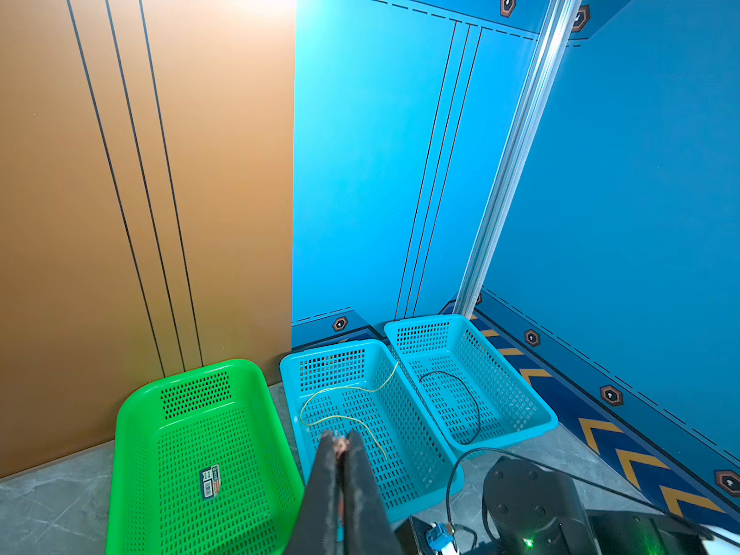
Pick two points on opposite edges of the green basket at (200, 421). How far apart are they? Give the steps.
Real size ~ 28.5 cm
Edges: (114, 457), (292, 457)
Size in the image = 292 - 114 = 178 px
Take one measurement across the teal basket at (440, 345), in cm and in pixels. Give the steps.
Real size ~ 35.7 cm
Edges: (431, 316), (511, 444)
Size in the image = sqrt((511 - 431)**2 + (444 - 316)**2) = 151 px
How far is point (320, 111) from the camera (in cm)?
55.2
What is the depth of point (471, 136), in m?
0.747
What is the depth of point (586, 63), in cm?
65.8
